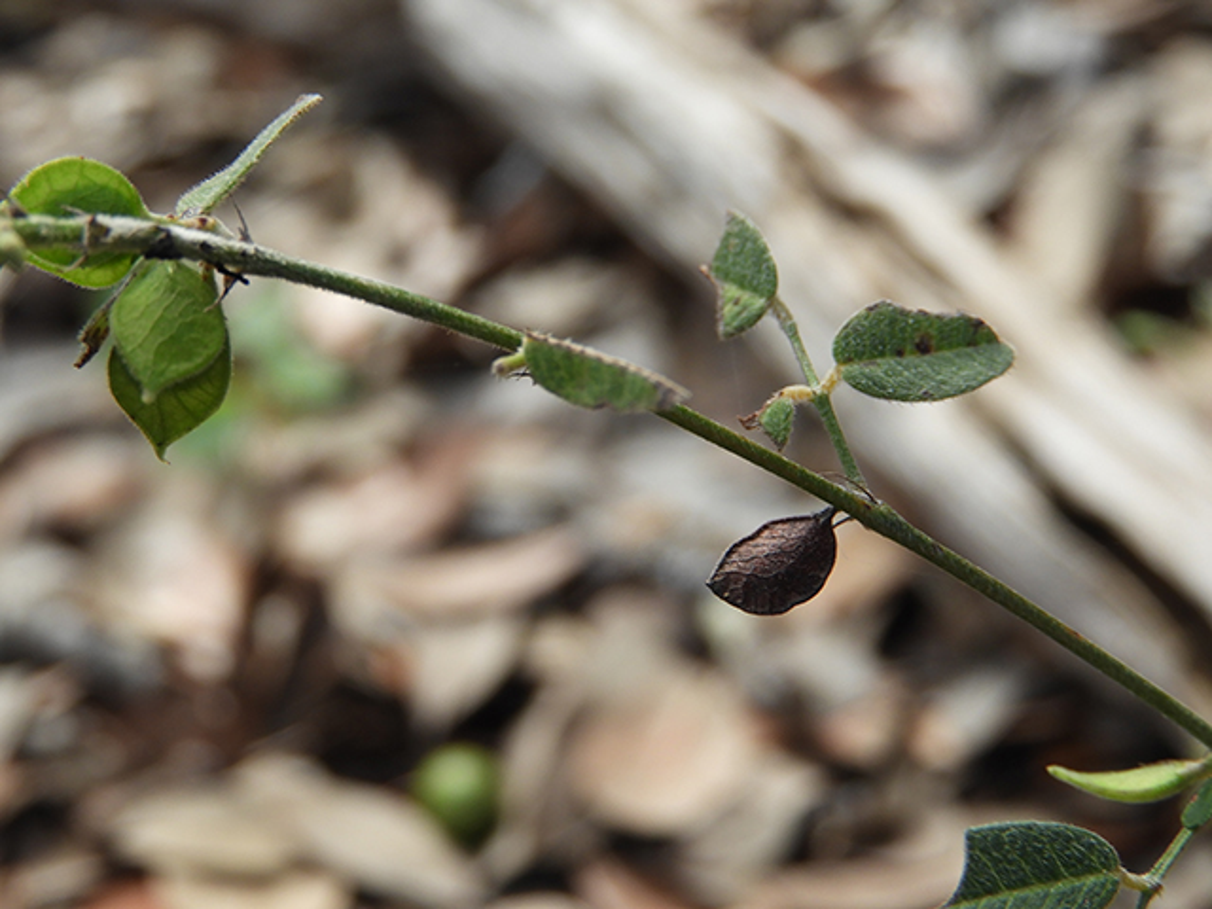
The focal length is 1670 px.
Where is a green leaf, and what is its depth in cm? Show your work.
Pixel: (917, 353)
Edges: (834, 349), (1014, 358)
Size in pixels = sqrt((1014 - 834)**2 + (358 - 349)**2) = 180 px
Real size ~ 1.0 cm
Depth = focal length * real size / size in pixels = 1670 * 1.0 / 180 = 9.3 cm
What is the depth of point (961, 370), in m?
0.094
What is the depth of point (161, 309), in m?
0.085
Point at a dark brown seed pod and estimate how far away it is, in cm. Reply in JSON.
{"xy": [777, 565], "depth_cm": 9.0}
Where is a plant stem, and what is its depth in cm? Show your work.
Pixel: (819, 398)
Edges: (775, 296), (860, 487)
Size in pixels = sqrt((860 - 775)**2 + (487 - 296)**2) = 209 px
Real size ~ 1.2 cm
Depth = focal length * real size / size in pixels = 1670 * 1.2 / 209 = 9.6 cm
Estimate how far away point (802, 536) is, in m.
0.090
